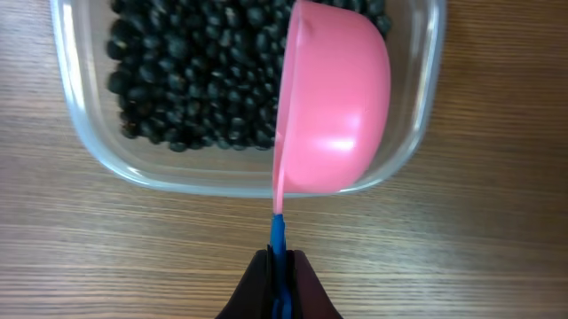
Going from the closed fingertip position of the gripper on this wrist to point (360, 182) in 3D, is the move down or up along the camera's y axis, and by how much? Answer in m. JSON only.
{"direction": "up", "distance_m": 0.023}

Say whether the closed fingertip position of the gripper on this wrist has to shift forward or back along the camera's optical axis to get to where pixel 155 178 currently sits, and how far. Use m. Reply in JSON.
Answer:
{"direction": "forward", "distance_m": 0.040}

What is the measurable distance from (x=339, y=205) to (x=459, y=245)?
11.1 centimetres

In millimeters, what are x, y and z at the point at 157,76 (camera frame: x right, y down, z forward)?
(-62, -41, 143)

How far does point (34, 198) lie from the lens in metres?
0.21

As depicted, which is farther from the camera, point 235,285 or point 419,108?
point 235,285

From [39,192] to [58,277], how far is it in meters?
0.07

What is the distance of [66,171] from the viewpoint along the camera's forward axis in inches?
8.09

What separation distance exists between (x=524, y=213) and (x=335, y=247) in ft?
0.52

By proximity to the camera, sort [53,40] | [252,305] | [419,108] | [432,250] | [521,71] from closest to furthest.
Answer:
[252,305]
[419,108]
[53,40]
[521,71]
[432,250]

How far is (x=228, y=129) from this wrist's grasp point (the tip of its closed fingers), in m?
0.09

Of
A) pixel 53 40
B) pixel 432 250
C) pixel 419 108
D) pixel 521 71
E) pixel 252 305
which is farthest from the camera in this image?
pixel 432 250

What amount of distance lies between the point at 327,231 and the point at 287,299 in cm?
15.9

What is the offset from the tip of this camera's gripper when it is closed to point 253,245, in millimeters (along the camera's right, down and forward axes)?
(-22, 35, 135)

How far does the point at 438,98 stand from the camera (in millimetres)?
205

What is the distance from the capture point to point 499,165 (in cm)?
22.1

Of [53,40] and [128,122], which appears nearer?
[128,122]

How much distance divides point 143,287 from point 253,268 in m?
0.21

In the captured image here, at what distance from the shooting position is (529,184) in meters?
0.23

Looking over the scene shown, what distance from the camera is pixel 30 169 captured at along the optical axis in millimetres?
204

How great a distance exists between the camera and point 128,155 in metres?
0.14

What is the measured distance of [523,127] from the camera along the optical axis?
0.21 meters

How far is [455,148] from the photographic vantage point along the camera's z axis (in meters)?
0.21

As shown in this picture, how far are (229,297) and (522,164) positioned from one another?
259 millimetres

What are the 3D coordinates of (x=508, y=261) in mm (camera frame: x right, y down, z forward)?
(198, 90, 247)

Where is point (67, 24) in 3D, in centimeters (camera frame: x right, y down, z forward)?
(-8.7, -5.5, 11.6)
